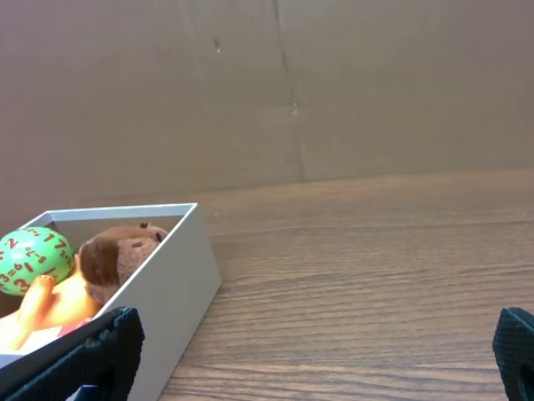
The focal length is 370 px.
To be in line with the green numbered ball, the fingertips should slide 26 centimeters left.
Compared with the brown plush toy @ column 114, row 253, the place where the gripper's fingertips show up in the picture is lower.
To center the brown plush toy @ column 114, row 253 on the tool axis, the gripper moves 17 centimeters left and 10 centimeters down.
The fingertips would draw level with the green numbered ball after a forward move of 21 centimeters.
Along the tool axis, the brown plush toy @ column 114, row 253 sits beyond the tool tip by 19 centimeters.
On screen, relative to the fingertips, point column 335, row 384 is lower.
